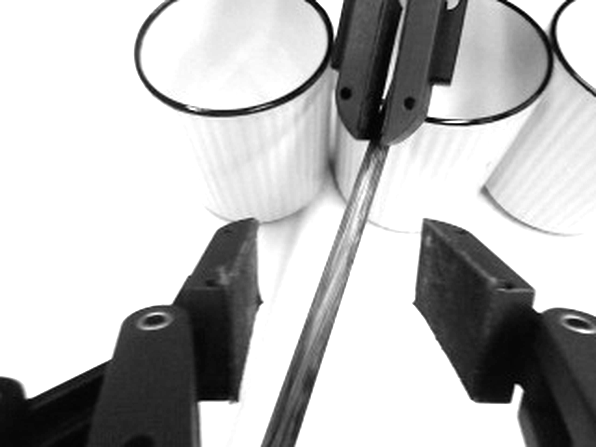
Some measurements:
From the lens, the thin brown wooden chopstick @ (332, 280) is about 0.086 metres away.
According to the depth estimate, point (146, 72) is 0.175 metres from the camera.
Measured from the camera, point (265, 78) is 0.233 metres away.
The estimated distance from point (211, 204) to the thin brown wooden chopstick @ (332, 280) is 0.155 metres.
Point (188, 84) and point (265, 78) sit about 0.043 metres from each other.
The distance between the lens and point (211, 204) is 0.228 metres.
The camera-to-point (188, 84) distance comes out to 0.218 metres.
